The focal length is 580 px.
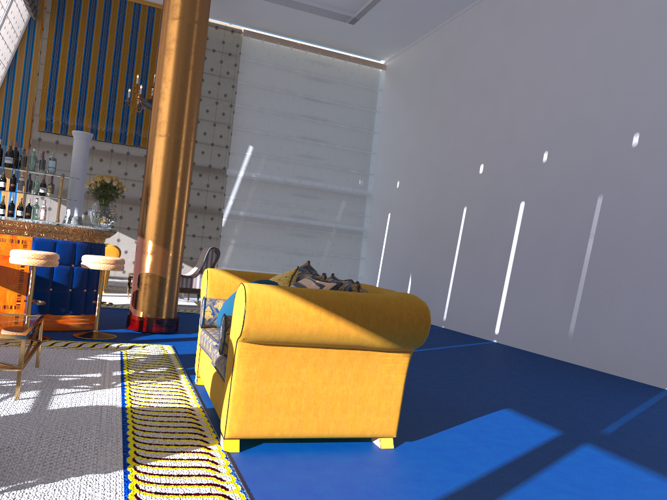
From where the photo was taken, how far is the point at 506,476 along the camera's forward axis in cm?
289

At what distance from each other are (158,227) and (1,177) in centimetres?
192

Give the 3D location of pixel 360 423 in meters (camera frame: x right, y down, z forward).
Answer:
(0.08, 0.88, 3.05)

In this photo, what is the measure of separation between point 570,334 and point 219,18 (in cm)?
958

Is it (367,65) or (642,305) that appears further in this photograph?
(367,65)

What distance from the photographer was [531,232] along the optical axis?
8323mm

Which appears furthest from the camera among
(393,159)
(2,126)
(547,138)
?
(393,159)

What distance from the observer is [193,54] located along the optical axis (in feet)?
20.4

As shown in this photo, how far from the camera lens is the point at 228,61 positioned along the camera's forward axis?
12.6 meters

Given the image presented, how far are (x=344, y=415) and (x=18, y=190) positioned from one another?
5270 mm

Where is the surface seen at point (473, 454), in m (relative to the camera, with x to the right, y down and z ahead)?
(0.71, 1.10, 3.20)

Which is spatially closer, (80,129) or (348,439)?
(348,439)

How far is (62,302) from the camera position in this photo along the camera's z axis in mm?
5715

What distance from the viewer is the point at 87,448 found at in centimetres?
265

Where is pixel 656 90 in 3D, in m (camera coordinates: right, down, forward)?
(3.54, -1.89, 6.59)

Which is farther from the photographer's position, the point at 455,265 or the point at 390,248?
the point at 390,248

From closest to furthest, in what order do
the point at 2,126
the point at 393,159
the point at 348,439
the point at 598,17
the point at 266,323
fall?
the point at 266,323 → the point at 348,439 → the point at 598,17 → the point at 2,126 → the point at 393,159

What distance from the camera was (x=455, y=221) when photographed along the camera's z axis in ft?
33.6

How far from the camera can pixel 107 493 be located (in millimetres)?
2204

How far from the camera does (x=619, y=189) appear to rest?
6.93 m

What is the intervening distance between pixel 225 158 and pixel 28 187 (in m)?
5.67

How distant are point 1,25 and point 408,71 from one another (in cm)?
772

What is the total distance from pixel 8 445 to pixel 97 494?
2.28 feet
